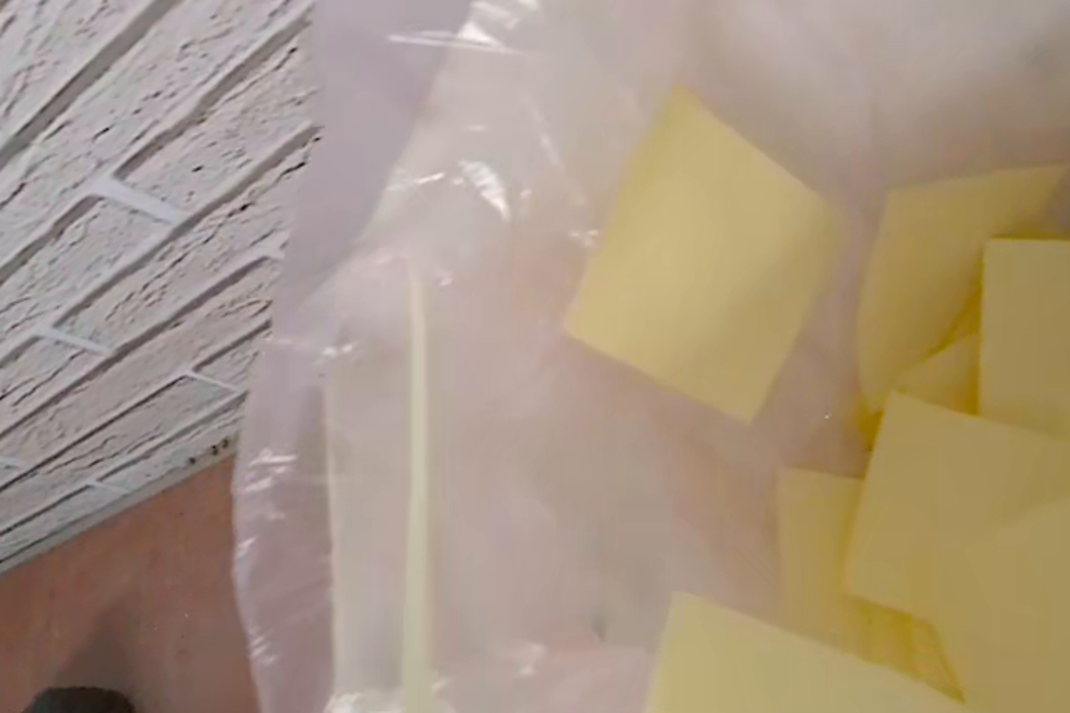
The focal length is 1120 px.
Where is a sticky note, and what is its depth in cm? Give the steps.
Position in the image: (709, 275)
Opposite edges: (649, 375), (763, 154)
Apparent span = sqrt((763 - 649)^2 + (375 - 154)^2) = 249 px
True span: about 4.9 cm
Depth = focal length * true span / apparent span = 1120 * 4.9 / 249 = 22.0 cm
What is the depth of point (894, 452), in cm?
29.2
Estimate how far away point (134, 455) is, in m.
0.759
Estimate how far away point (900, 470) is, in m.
0.290
